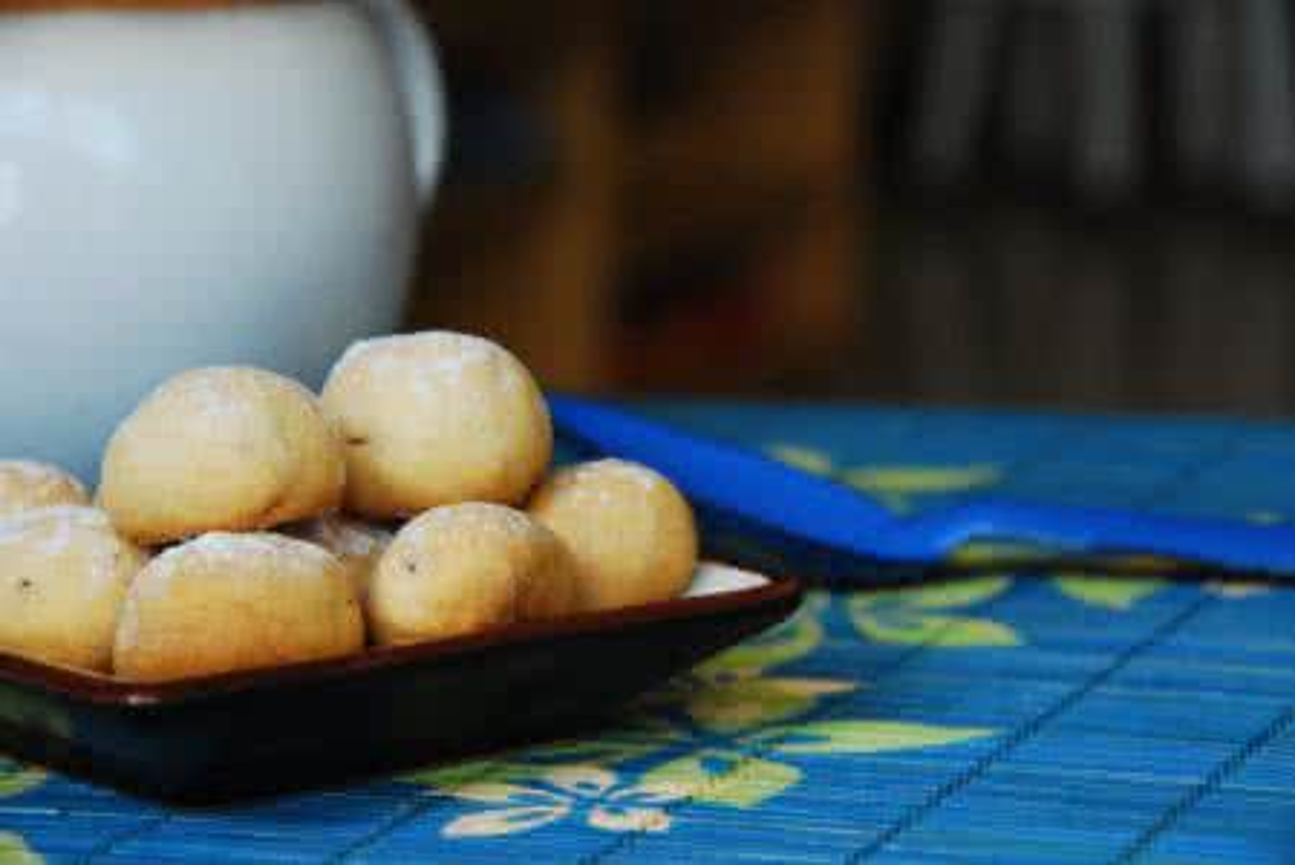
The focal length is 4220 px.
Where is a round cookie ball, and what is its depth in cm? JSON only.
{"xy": [235, 609], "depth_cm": 53.5}
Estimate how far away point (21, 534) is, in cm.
56.2
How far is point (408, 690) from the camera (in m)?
0.54
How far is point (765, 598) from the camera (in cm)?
57.3
